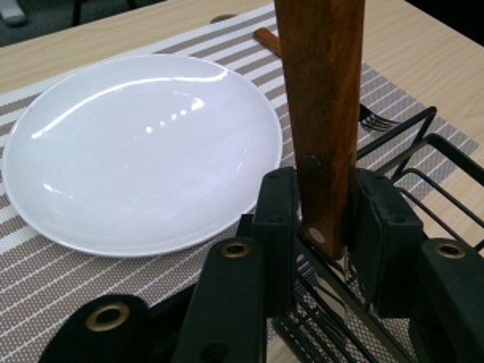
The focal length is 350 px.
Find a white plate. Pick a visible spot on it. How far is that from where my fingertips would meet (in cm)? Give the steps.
Where the fingertips would meet: pixel (324, 203), depth ≈ 11.4 cm
White plate: pixel (142, 152), depth ≈ 27.2 cm
Forward = object depth − fingertip depth = 27.2 − 11.4 = 15.8 cm
Right of the fingertips ≈ -13.1 cm
Down from the fingertips ≈ -3.0 cm
Distance = √(forward² + right² + down²) = √(15.8² + (-13.1)² + (-3.0)²) = 20.7 cm
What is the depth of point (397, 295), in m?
0.079
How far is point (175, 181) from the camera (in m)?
0.261
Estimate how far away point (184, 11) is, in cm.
40.2
